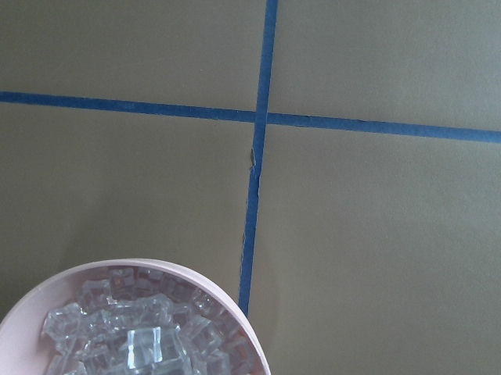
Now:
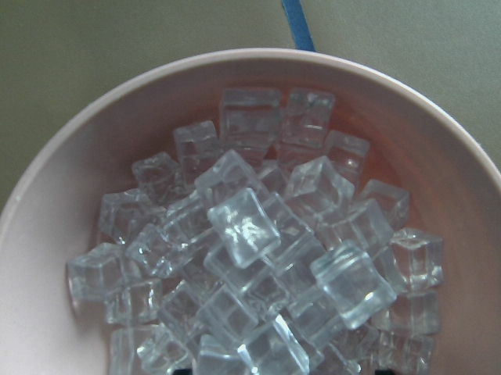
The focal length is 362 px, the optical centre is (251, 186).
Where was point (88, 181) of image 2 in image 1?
[80, 277]
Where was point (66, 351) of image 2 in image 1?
[25, 359]
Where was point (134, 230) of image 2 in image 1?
[92, 308]
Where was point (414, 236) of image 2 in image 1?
out of view
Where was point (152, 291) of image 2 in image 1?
[89, 343]
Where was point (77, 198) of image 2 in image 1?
[70, 283]
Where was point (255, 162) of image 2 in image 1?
[175, 302]
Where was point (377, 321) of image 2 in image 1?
out of view
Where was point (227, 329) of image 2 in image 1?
out of view
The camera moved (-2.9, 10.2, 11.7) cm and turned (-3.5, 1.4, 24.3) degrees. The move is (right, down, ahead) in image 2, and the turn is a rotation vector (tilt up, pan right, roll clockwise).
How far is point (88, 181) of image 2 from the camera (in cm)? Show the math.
In image 1: (80, 277)
Lens distortion: small
With the camera's turn undone = (80, 277) rotated by (3.5, -1.4, -24.3) degrees = (121, 318)
Disparity in y = 318 − 181 = 137 px
Pixels from centre = 318 − 186 = 132 px
Depth = (focal length × move down − pixels from centre × move ahead) ÷ disparity = (362 × 10.2 − 132 × 11.7) ÷ 137 = (3692.4 − 1544.4) ÷ 137 = 2148 ÷ 137 = 15.7 cm
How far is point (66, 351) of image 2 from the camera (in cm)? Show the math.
In image 1: (25, 359)
Lens distortion: small
With the camera's turn undone = (25, 359) rotated by (3.5, -1.4, -24.3) degrees = (106, 412)
Disparity in y = 412 − 351 = 61 px
Pixels from centre = 412 − 186 = 226 px
Depth = (focal length × move down − pixels from centre × move ahead) ÷ disparity = (362 × 10.2 − 226 × 11.7) ÷ 61 = (3692.4 − 2644.2) ÷ 61 = 1048.2 ÷ 61 = 17.2 cm
